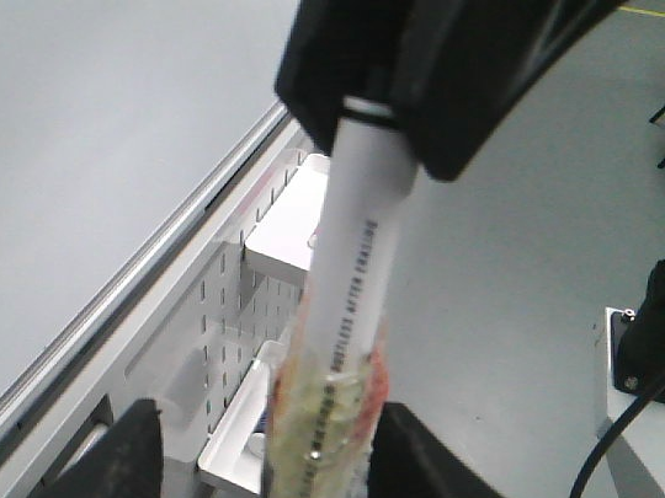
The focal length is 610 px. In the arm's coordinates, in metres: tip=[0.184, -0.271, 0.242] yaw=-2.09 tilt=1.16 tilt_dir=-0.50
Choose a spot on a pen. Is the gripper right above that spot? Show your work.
Pen: pixel (358, 271)
Spot straight below the gripper: (269, 450)
Gap right in the image ≈ 0.016 m
Gap up in the image ≈ 0.015 m
Image right, in the arm's axes = (cos(yaw), sin(yaw)) = (cos(-2.09), sin(-2.09)) = (-0.496, -0.868)
Image up, in the arm's axes = (-sin(yaw), cos(yaw)) = (0.868, -0.496)
Move = gap right × image right + gap up × image up = 0.016 × (-0.496, -0.868) + 0.015 × (0.868, -0.496) = (0.005, -0.021) m
New position = tip + move = (0.184, -0.271) + (0.005, -0.021) = (0.189, -0.292) m
Distance to move = √(0.005² + (-0.021)²) = 0.022 m
Lined up (within 0.02 m)? 0.022 ≥ 0.02, so no
